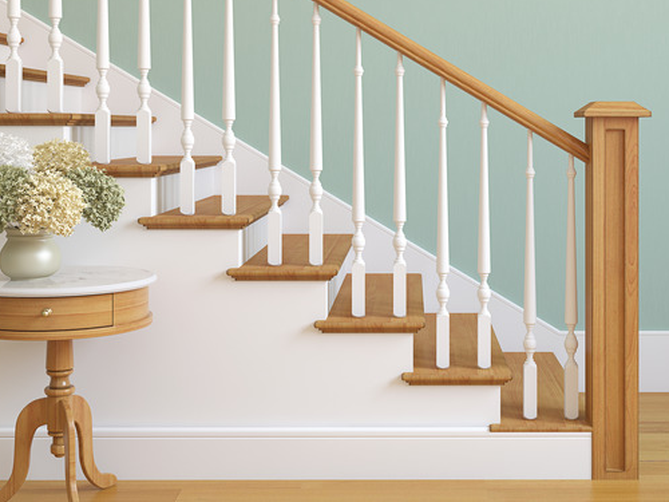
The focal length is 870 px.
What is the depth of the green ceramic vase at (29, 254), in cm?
221.9
